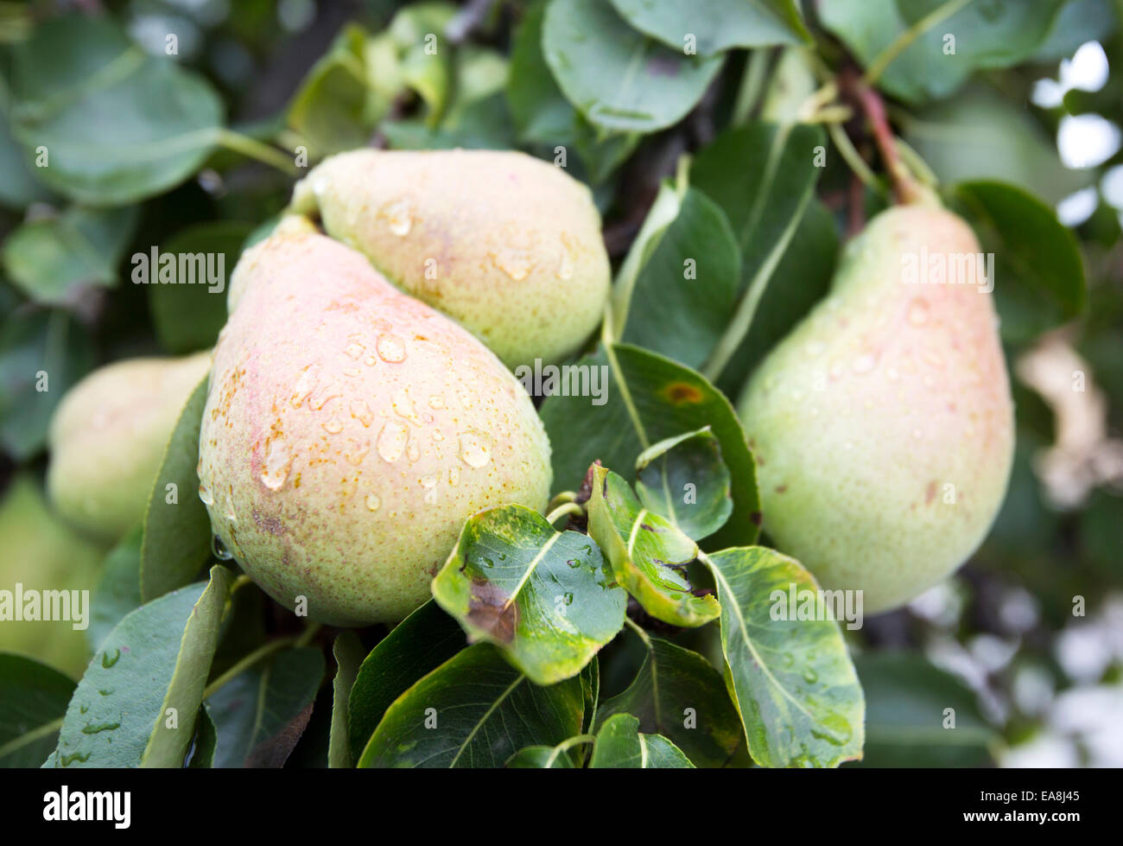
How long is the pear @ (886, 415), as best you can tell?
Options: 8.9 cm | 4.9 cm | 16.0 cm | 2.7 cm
8.9 cm
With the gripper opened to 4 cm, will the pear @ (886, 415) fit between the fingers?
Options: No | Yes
No
